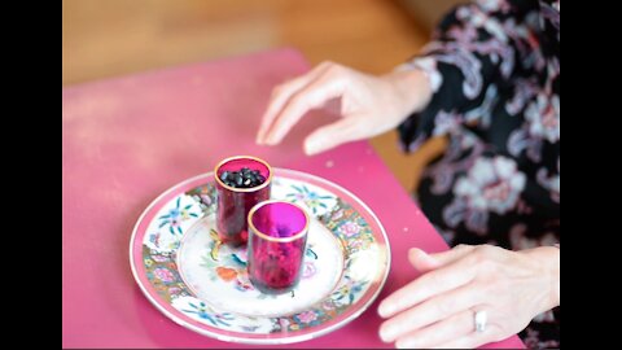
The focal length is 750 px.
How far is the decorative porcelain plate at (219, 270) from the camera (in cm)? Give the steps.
Opposite edges: (129, 256), (391, 256)
Actual span ≈ 30.9 cm
Span in pixels = 391 − 129 = 262 px
Distance = focal length × actual span ÷ span in pixels = 750 × 30.9 ÷ 262 = 88.5 cm
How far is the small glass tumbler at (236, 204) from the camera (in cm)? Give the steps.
Opposite edges: (241, 156), (241, 245)
Actual span ≈ 10.7 cm
Span in pixels = 245 − 156 = 89 px
Distance = focal length × actual span ÷ span in pixels = 750 × 10.7 ÷ 89 = 90.2 cm
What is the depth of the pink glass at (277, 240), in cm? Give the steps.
Opposite edges: (277, 200), (277, 291)
Actual span ≈ 10.1 cm
Span in pixels = 291 − 200 = 91 px
Distance = focal length × actual span ÷ span in pixels = 750 × 10.1 ÷ 91 = 83.2 cm
